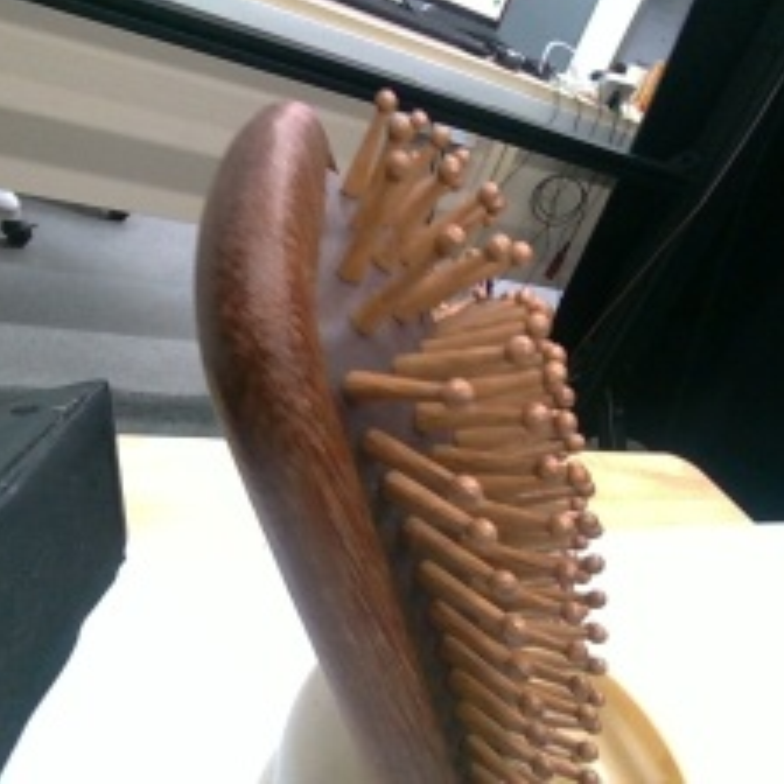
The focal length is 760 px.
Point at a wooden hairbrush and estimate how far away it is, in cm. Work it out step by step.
Location: (442, 456)
Edges: (247, 489), (570, 409)
Size in pixels = √((570 - 247)² + (489 - 409)²) = 333 px
Real size ≈ 3.4 cm
Distance from the camera = focal length · real size / size in pixels = 760 · 3.4 / 333 = 7.8 cm
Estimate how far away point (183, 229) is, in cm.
205.8
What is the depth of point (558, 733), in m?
0.088
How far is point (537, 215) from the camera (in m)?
1.616
